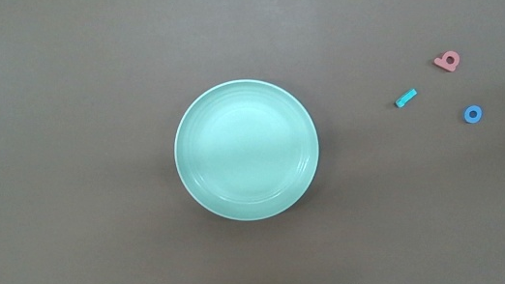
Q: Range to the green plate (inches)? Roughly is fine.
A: 21 in
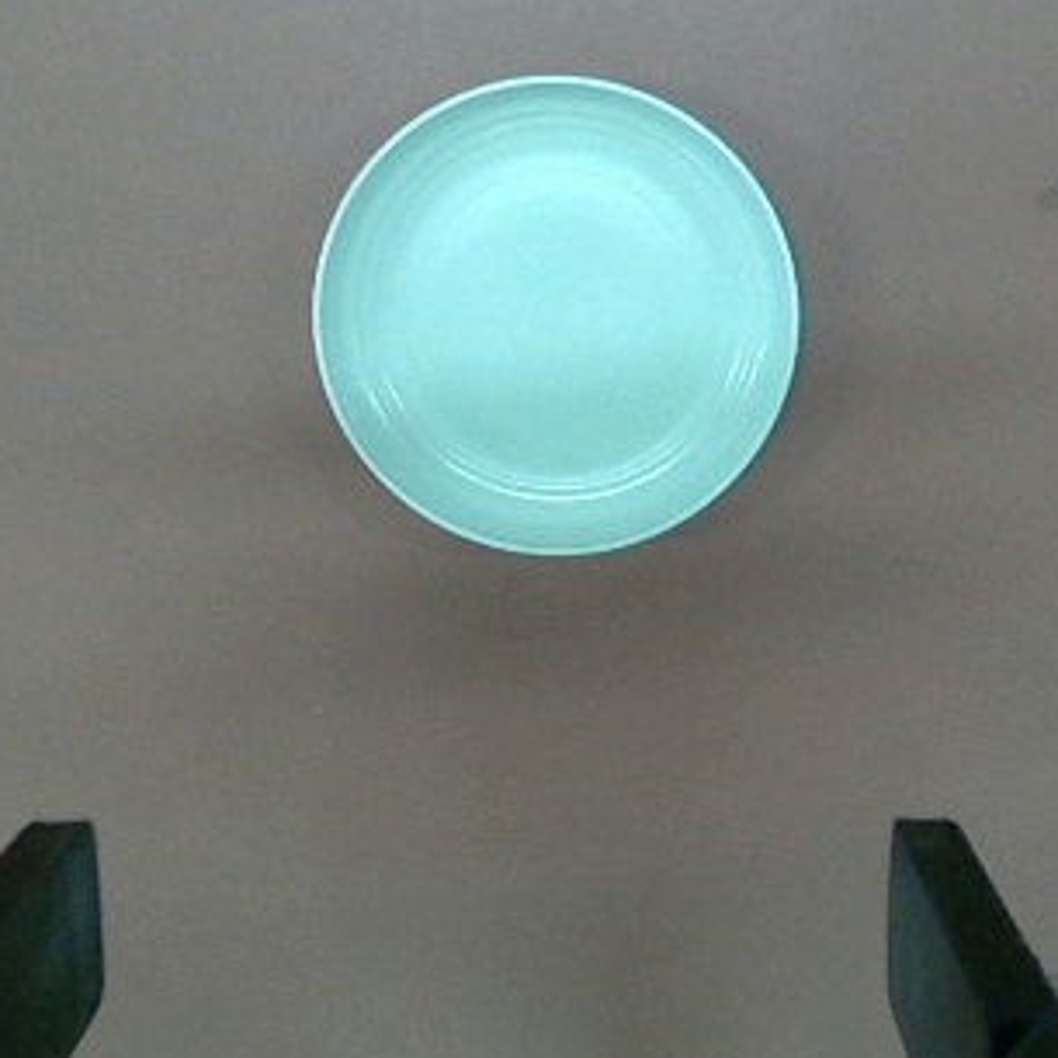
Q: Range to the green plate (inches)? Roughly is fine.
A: 22 in
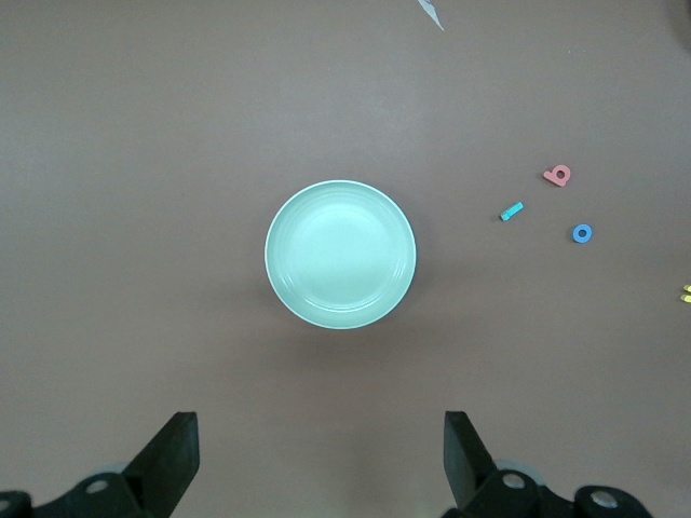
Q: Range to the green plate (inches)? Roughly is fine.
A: 22 in
